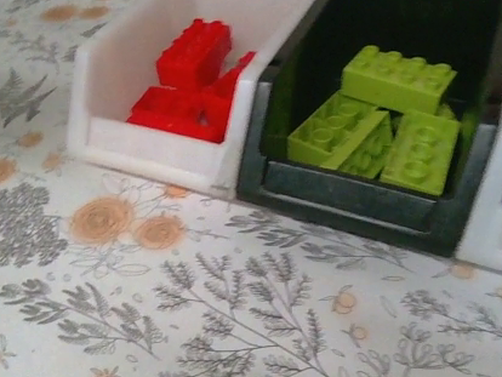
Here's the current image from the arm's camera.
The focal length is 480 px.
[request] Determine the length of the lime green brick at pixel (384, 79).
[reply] about 6.4 centimeters
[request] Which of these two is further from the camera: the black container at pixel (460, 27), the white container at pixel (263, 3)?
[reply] the white container
